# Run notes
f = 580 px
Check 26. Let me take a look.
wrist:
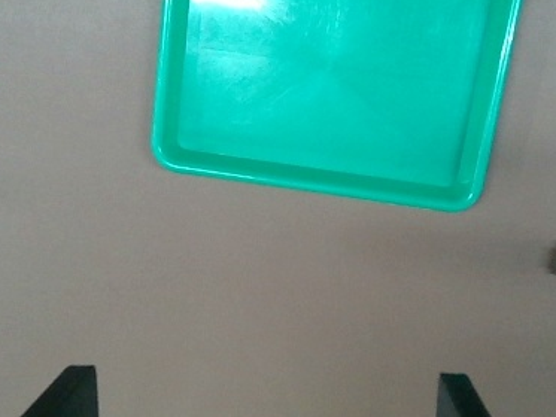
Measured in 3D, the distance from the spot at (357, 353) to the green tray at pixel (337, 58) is 327 millimetres.
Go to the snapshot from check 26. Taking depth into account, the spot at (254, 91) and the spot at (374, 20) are 140 millimetres apart.
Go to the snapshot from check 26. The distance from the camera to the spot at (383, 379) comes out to 662 millimetres.
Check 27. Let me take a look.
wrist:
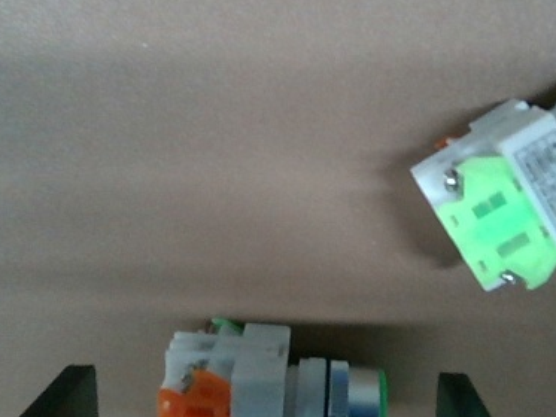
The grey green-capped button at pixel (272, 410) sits 155 millimetres from the camera.
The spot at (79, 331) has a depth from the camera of 186 millimetres.
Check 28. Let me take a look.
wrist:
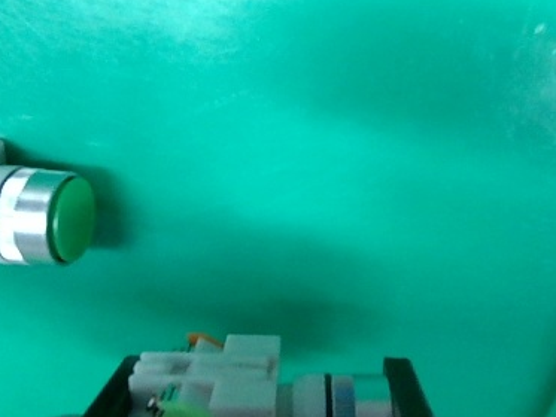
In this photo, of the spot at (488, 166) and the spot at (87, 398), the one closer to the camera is the spot at (488, 166).
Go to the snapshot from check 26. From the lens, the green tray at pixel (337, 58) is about 572 millimetres away.
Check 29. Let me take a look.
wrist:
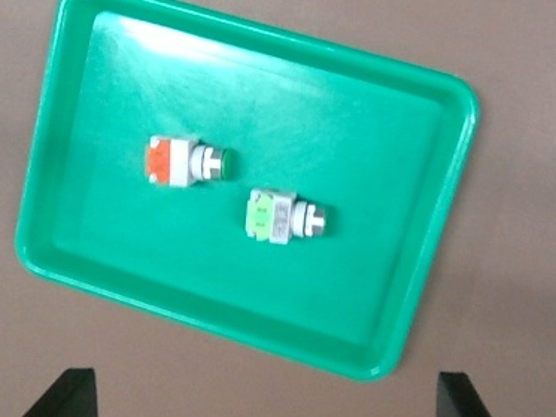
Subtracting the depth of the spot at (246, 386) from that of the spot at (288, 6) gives -71 millimetres.
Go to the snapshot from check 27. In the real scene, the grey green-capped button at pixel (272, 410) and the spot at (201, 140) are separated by 76 millimetres, point to point.
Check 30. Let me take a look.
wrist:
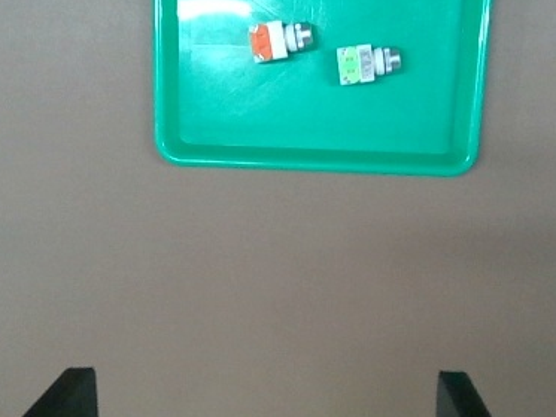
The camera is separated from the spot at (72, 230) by 667 millimetres.
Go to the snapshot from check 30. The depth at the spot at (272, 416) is 707 millimetres.
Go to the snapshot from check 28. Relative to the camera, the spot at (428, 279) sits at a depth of 173 millimetres.
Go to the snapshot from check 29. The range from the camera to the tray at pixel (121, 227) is 509 millimetres.
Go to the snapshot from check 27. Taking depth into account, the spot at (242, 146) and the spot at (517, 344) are 103 millimetres apart.
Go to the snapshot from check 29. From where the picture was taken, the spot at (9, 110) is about 503 millimetres away.
